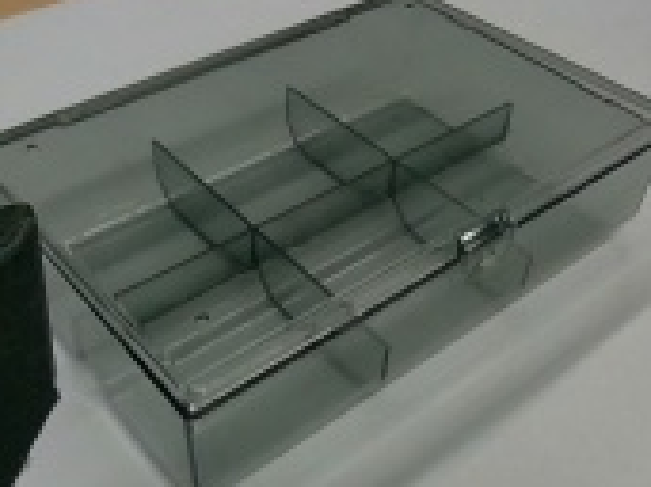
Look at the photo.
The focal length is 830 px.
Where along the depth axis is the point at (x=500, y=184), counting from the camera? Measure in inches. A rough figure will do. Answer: About 12 inches from the camera.
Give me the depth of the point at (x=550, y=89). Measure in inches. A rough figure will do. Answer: It's 12 inches away.
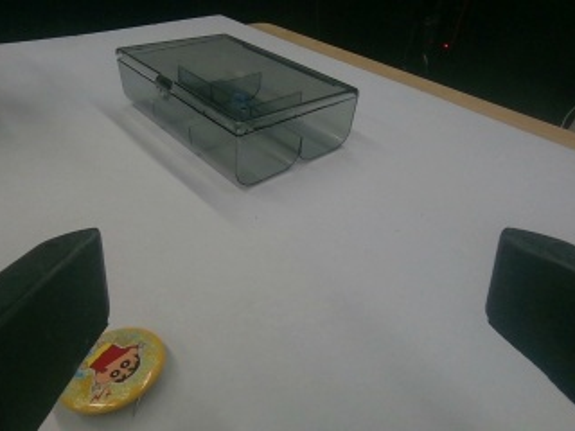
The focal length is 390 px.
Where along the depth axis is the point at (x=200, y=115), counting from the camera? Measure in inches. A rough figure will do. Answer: About 10 inches from the camera.
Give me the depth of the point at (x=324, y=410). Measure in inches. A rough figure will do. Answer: It's 6 inches away.
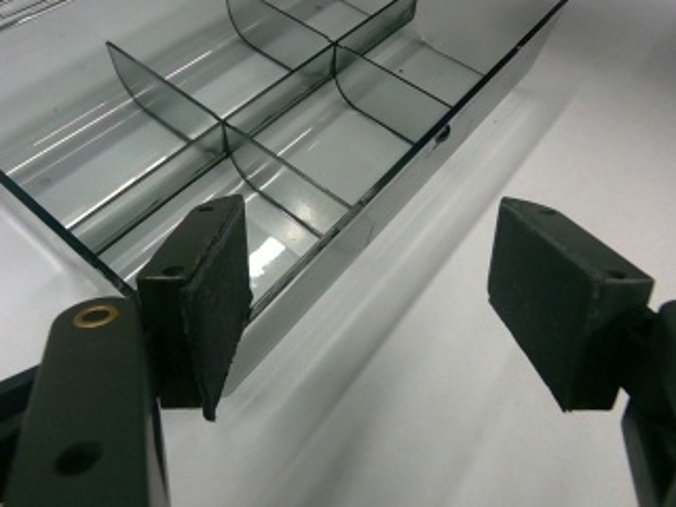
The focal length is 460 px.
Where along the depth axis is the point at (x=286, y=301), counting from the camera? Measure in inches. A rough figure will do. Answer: About 4 inches from the camera.
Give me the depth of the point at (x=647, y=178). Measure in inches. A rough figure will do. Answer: It's 7 inches away.
